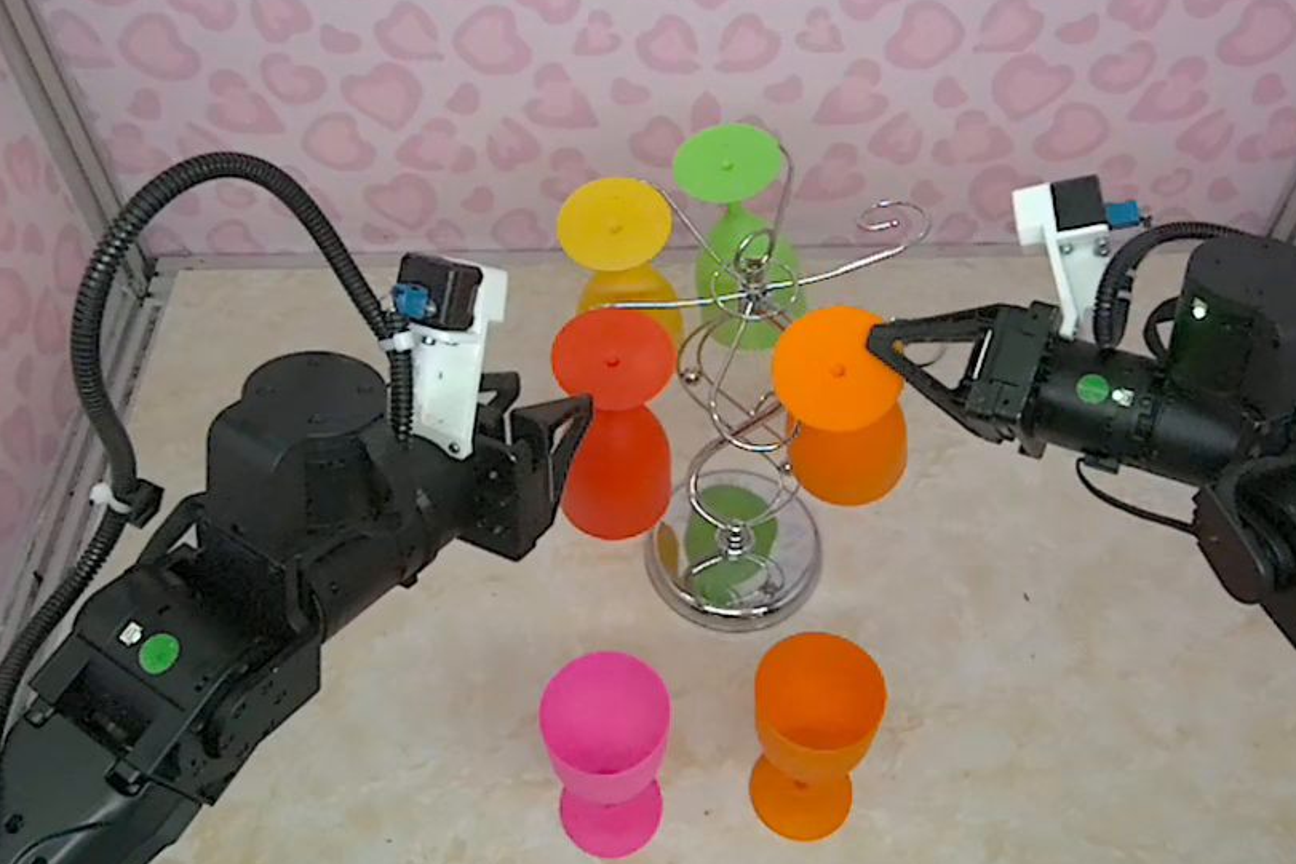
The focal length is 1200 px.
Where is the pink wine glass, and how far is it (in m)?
(604, 716), 0.827 m
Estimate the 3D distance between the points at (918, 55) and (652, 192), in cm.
41.5
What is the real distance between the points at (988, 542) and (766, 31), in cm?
48.9
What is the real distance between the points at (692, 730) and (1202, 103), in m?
0.751
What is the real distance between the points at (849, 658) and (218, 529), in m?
0.441
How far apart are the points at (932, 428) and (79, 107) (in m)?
0.841
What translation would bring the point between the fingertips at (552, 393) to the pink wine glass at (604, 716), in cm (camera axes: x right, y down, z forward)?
2.4, 22.8, 16.3
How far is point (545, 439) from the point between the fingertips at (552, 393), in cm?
8.3
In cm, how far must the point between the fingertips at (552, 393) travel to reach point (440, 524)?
13.1
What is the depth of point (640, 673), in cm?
76.7
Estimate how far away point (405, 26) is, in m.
1.056
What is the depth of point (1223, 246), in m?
0.551
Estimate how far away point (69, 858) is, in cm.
41.9
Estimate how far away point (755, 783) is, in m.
0.883
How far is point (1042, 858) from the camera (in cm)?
85.4
